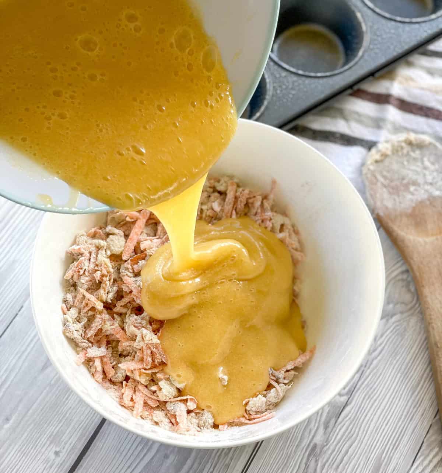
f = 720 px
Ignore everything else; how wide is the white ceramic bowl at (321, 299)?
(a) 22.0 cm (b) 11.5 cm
a
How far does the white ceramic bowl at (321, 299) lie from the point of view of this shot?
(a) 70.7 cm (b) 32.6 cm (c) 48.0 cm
c
